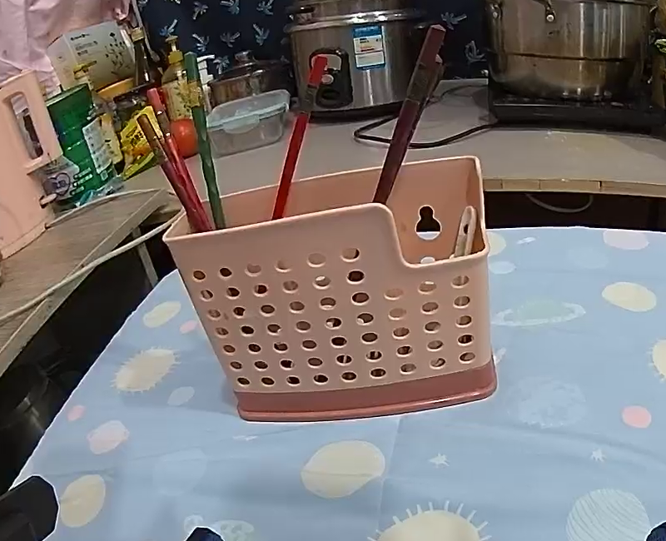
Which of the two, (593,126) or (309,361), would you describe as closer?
(309,361)

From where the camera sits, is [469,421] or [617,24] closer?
[469,421]

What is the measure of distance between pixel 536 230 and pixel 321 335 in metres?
0.30

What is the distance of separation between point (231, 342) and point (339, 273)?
0.09 meters

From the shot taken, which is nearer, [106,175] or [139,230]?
[139,230]

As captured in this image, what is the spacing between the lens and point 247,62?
42.64 inches

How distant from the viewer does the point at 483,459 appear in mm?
276

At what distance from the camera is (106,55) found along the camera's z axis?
1079 mm

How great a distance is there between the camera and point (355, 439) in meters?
0.32

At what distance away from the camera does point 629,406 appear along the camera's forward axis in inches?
11.05

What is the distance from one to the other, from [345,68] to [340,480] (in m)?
0.72

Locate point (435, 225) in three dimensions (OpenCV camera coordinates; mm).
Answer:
(66, -30, 335)

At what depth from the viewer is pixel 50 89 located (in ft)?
3.21

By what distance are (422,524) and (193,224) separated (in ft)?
0.77

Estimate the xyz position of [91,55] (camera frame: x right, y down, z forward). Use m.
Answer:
(-0.573, -0.523, 1.038)

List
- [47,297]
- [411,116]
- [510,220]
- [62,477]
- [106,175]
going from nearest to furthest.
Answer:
[411,116], [62,477], [47,297], [510,220], [106,175]

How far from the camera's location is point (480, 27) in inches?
40.68

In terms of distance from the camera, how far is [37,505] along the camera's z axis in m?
0.13

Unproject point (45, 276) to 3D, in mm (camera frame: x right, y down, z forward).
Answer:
(-340, -12, 543)

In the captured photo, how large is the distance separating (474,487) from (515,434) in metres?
0.05

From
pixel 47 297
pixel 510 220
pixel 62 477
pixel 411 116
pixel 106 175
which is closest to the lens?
pixel 411 116

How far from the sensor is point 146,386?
1.396ft

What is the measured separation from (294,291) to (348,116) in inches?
26.38
